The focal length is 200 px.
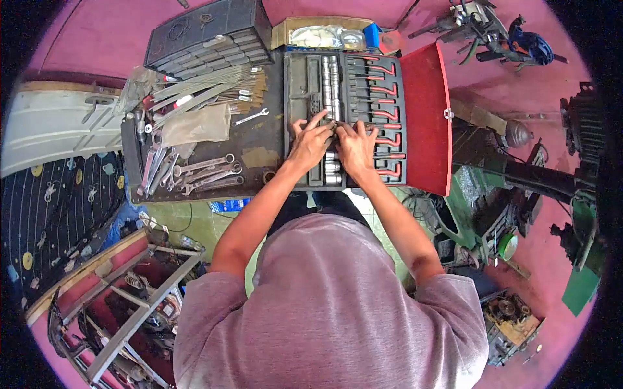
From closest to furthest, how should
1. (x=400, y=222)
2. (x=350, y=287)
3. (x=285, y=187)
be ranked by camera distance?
1. (x=350, y=287)
2. (x=400, y=222)
3. (x=285, y=187)

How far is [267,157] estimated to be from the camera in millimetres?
529

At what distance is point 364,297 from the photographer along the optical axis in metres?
0.202

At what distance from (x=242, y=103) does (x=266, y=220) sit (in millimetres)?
327

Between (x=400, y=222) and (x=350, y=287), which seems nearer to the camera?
(x=350, y=287)

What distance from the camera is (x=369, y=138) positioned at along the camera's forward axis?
16.64 inches

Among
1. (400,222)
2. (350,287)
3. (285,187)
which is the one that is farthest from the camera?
(285,187)

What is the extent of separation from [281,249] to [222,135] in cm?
34.7

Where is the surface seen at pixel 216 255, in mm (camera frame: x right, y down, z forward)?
(-172, 115, 345)

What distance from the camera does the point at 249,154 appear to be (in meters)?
0.529

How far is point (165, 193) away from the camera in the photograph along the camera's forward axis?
560mm

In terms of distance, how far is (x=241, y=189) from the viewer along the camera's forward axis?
55.6cm

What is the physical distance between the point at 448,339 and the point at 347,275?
16.2 centimetres

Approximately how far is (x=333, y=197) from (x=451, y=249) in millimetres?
1223

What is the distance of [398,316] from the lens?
17.2 cm

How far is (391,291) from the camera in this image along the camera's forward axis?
0.215 metres

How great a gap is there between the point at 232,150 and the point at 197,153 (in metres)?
0.124

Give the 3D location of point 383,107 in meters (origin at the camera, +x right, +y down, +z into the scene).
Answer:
(0.204, -0.233, 0.464)

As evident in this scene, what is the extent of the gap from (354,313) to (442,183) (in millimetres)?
360

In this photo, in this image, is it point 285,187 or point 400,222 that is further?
point 285,187

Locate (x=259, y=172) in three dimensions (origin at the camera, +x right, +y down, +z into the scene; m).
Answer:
(-0.130, -0.064, 0.544)

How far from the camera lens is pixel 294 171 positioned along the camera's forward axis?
45.1cm
